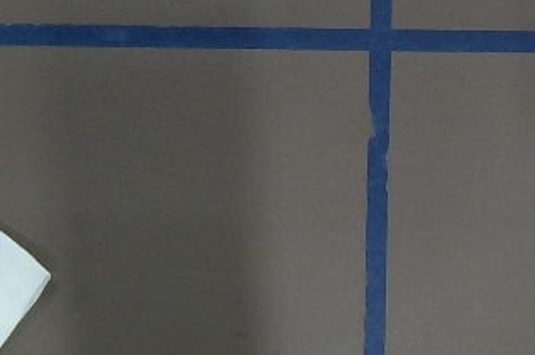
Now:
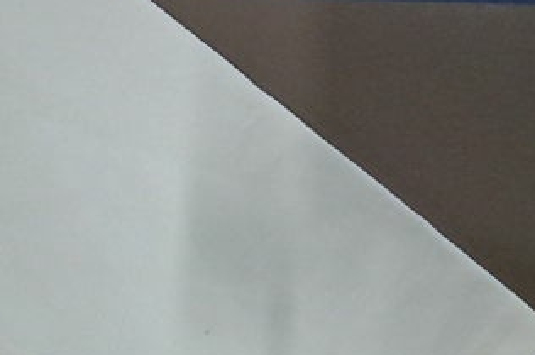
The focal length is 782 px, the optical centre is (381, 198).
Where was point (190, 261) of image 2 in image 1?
out of view
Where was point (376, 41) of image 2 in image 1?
out of view
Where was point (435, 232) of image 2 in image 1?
out of view
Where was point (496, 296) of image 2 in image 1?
[16, 249]
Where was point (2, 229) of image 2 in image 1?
out of view
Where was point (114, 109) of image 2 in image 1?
out of view
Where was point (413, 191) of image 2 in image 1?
out of view
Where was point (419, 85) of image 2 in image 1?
out of view
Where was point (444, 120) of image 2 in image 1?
out of view
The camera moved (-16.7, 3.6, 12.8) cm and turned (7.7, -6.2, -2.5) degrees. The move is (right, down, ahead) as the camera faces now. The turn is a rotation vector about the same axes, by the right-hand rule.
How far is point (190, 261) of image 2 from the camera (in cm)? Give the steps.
In image 1: out of view, so can't triangulate
Estimated depth ≈ 25.6 cm
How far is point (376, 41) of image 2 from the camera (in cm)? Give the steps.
In image 1: out of view, so can't triangulate
Estimated depth ≈ 25.6 cm
